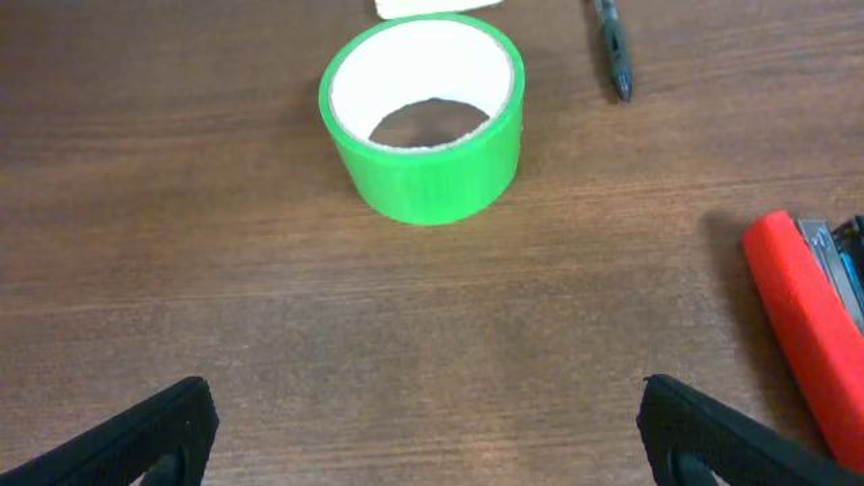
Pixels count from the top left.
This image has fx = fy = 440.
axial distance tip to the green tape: 10.3 centimeters
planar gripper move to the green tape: left by 0.2 centimeters, up by 1.4 centimeters
